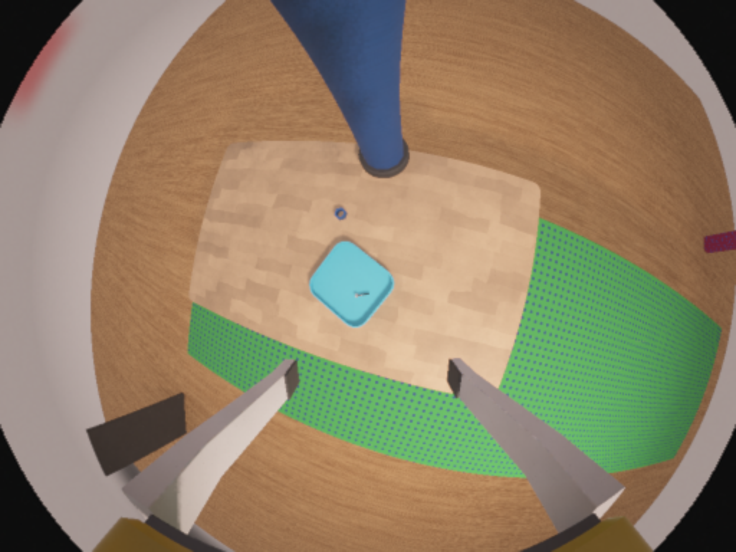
| the tray @ (348, 281) observed depth (mm) | 412 |
| the spot at pixel (327, 301) depth estimate (mm) | 418 |
| foreground pick, the spot at pixel (466, 253) vs the spot at pixel (571, 141) | spot at pixel (466, 253) |
